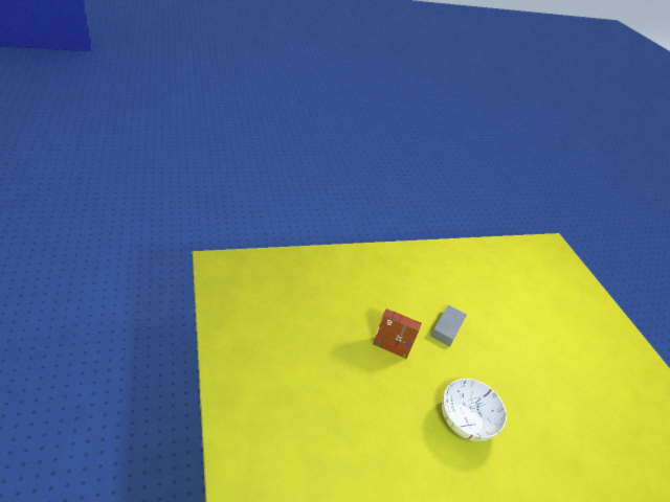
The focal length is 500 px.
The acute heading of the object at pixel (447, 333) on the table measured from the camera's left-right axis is 59°.
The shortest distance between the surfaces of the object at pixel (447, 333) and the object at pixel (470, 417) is 0.11 meters.
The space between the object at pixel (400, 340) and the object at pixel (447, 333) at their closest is 0.07 meters.
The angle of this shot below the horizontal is 42°.
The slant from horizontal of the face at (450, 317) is 0°.
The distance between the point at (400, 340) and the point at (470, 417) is 0.19 meters.
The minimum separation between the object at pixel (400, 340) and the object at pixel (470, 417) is 0.10 meters.
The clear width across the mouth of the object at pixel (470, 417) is 0.11 meters.
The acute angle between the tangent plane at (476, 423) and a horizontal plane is 1°.
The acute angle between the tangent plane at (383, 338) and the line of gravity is 0°.
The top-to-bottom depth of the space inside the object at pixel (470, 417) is 0.05 meters.
